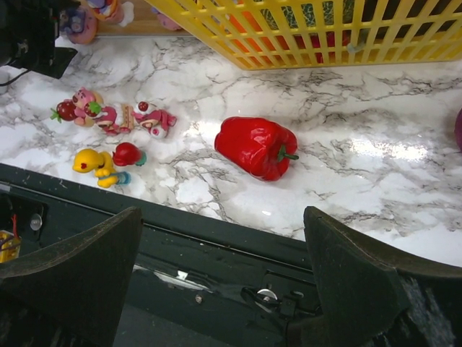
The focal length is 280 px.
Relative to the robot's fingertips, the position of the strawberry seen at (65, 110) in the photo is higher.
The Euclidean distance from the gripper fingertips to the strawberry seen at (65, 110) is 40 centimetres.
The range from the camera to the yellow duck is 42 centimetres.
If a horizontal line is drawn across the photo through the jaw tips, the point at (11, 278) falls below it.
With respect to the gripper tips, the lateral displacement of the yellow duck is 20 centimetres left.
